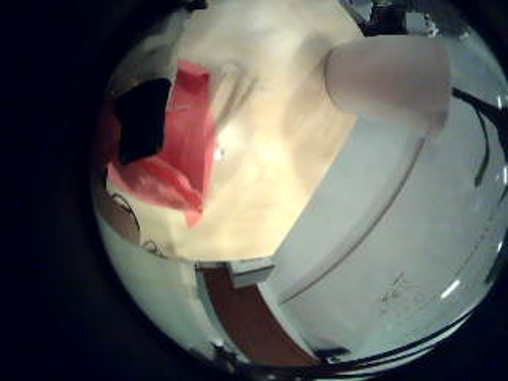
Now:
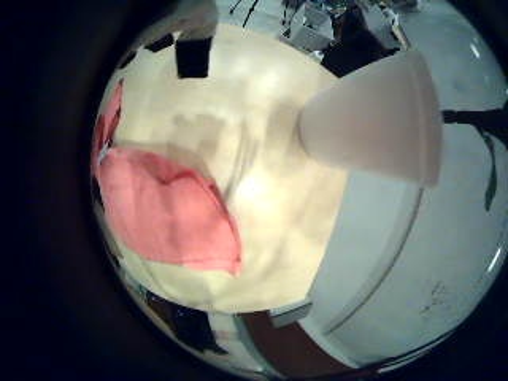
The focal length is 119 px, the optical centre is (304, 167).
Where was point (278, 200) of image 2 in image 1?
[284, 119]
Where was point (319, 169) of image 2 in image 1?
[331, 107]
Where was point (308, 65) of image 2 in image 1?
[348, 19]
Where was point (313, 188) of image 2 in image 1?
[320, 123]
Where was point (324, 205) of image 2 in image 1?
[323, 148]
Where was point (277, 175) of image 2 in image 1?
[292, 91]
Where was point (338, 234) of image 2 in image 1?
[315, 200]
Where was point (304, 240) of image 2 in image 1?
[293, 179]
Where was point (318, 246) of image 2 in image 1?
[303, 193]
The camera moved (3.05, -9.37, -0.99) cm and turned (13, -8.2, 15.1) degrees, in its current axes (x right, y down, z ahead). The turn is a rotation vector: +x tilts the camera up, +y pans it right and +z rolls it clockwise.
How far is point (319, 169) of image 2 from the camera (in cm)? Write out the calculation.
Match in image 1: (331, 107)
Lens distortion: too large to triangulate
Depth ≈ 26.6 cm
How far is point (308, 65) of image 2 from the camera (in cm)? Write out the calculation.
Match in image 1: (348, 19)
Lens distortion: too large to triangulate
Depth ≈ 21.7 cm
